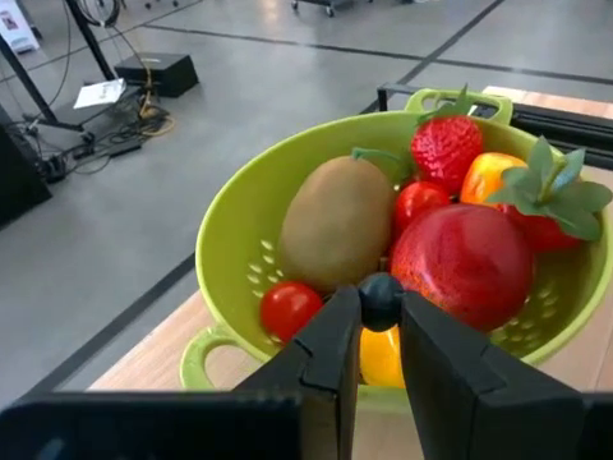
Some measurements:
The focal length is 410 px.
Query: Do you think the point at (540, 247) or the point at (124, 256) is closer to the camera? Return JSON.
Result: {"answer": "point at (540, 247)"}
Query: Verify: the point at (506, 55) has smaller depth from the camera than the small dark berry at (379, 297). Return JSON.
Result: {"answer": false}
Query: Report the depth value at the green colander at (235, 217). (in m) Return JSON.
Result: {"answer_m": 0.18}
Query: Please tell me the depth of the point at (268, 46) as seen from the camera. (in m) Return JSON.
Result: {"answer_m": 3.60}
